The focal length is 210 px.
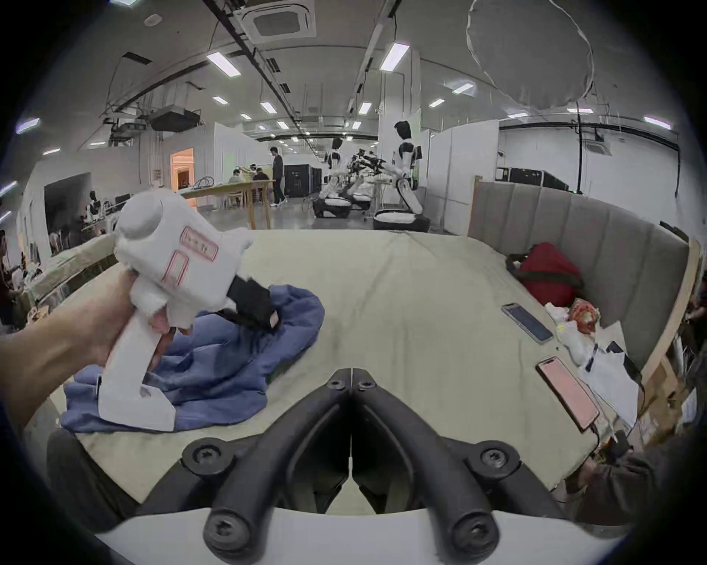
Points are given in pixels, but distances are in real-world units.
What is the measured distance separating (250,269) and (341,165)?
11.471 feet

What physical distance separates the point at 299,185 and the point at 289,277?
25.558 feet

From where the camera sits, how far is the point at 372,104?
524.8cm

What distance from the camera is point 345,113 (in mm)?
6347

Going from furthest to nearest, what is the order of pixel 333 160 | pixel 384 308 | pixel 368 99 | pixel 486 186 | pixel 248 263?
pixel 368 99 → pixel 333 160 → pixel 486 186 → pixel 248 263 → pixel 384 308

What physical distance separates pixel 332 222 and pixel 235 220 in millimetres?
2321

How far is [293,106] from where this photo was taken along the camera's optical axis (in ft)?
19.699

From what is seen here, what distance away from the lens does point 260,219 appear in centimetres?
413.5

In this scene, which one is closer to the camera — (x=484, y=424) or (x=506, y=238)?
(x=484, y=424)

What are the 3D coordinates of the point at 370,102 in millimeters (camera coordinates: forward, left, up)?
(5016, -549, 5722)

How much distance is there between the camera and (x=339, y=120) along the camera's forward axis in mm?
6516

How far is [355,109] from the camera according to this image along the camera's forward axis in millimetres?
6127

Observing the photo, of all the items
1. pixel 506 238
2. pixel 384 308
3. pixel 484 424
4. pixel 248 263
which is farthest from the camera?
pixel 506 238

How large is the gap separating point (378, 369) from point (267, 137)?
9.104 meters

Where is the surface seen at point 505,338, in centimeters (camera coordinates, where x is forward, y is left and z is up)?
(33.5, -30.2, -11.2)

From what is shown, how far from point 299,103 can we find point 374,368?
928.0 cm

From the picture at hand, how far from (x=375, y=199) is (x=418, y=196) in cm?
92.8

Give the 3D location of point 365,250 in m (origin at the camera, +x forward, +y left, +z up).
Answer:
(0.766, -0.045, 0.120)

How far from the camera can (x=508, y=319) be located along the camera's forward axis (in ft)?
1.277

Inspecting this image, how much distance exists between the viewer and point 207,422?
6.75 inches

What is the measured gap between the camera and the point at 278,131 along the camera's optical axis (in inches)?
250.56

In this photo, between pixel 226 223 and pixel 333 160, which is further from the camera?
pixel 226 223
